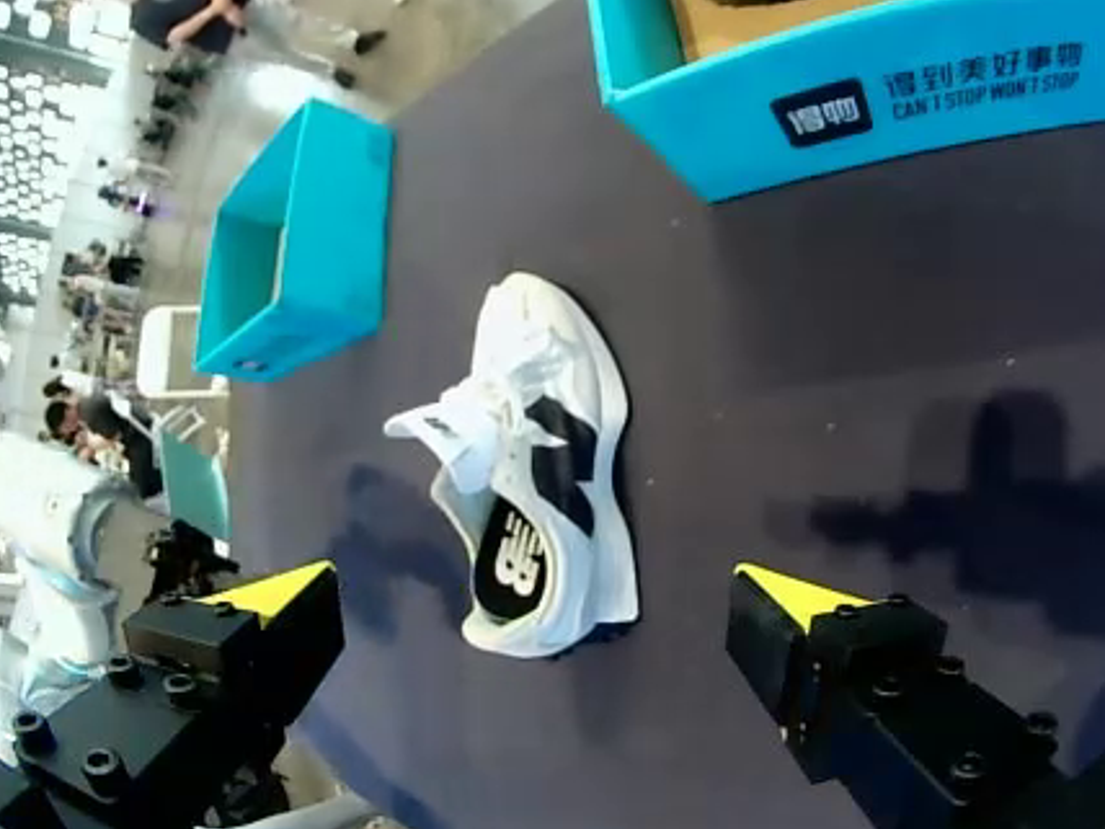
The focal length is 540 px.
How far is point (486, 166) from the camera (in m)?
0.547
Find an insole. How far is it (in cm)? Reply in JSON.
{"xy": [509, 574], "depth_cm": 35.6}
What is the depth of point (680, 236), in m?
0.390
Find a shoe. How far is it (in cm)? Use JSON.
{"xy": [520, 437], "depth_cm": 34.8}
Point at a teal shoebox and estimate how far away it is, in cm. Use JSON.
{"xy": [703, 117], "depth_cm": 27.4}
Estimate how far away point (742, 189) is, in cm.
35.2
